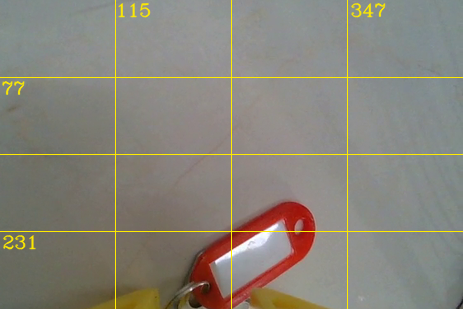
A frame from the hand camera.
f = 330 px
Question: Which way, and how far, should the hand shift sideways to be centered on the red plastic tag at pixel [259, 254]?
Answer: Right by 1.7 centimeters.

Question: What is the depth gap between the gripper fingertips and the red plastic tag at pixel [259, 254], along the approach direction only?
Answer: 1.6 centimeters.

